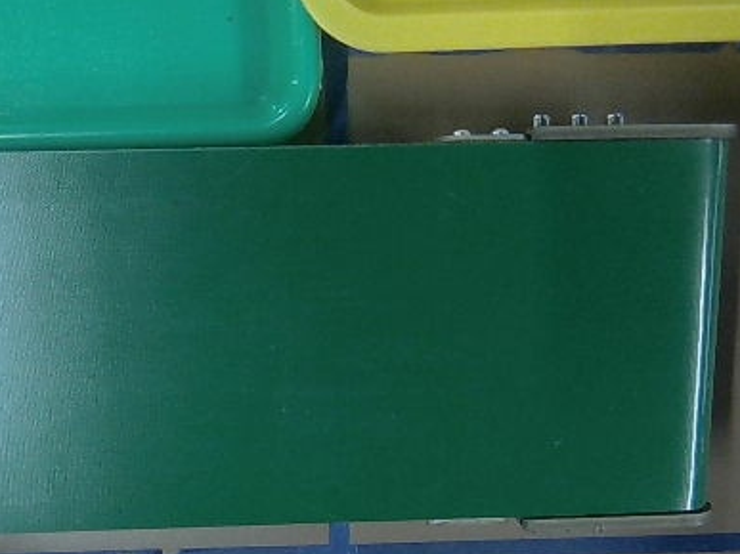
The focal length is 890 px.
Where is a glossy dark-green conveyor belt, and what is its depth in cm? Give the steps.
Position in the image: (136, 339)
Opposite edges: (217, 150), (227, 522)
Apparent size = sqrt((227 - 217)**2 + (522 - 150)**2) = 372 px
Actual size ~ 14.6 cm
Distance = focal length * actual size / apparent size = 890 * 14.6 / 372 = 34.9 cm
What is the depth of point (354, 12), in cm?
36.0
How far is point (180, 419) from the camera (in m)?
0.352
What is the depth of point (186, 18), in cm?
38.3
